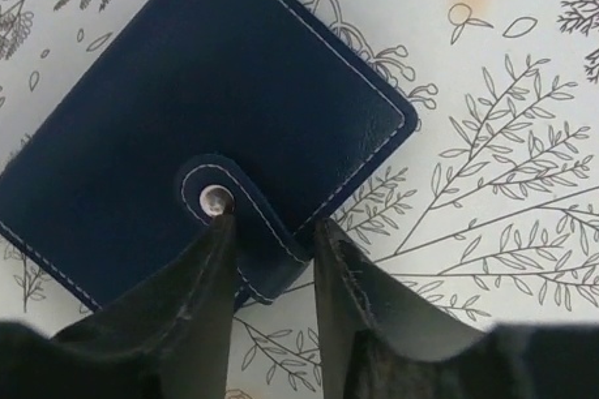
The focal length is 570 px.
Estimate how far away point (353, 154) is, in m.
0.146
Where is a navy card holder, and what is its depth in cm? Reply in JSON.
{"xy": [229, 99], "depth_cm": 14.7}
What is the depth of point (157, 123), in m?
0.150
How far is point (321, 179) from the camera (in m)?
0.147
